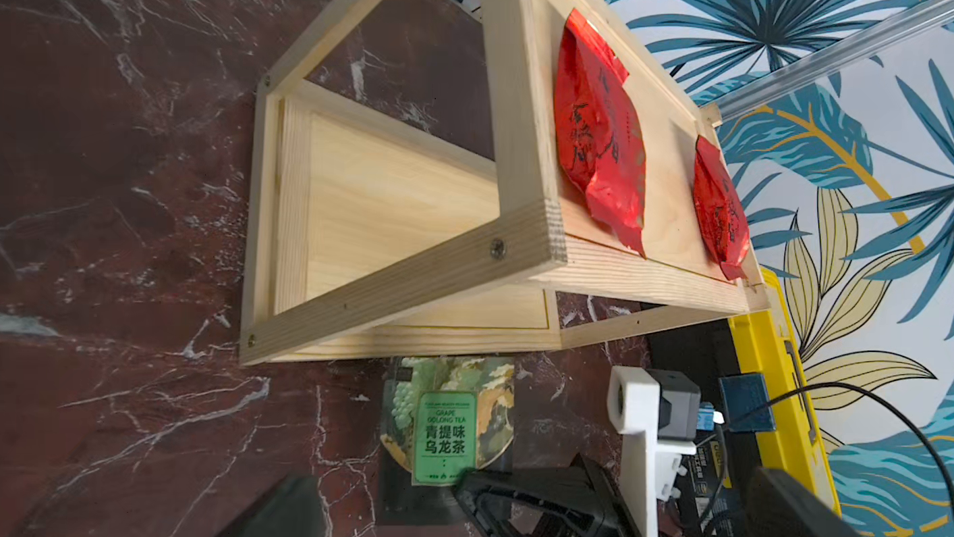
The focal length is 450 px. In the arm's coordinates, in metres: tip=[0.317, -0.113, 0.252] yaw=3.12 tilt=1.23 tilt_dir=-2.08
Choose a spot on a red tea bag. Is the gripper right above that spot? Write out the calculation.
Red tea bag: at (599, 134)
Going straight down, the gripper lands at: (148, 500)
Error right in the picture ≈ 0.048 m
Error up in the picture ≈ 0.123 m
Picture right, in the arm's axes = (cos(yaw), sin(yaw)) = (cos(3.12), sin(3.12)) = (-1.000, 0.022)
Picture up, in the arm's axes = (-sin(yaw), cos(yaw)) = (-0.022, -1.000)
Move = error right × picture right + error up × picture up = 0.048 × (-1.000, 0.022) + 0.123 × (-0.022, -1.000) = (-0.051, -0.122) m
Goal = tip + move = (0.317, -0.113) + (-0.051, -0.122) = (0.266, -0.235) m
Length of the move = √((-0.051)² + (-0.122)²) = 0.132 m
Lined up (within 0.02 m)? 0.132 ≥ 0.02, so no
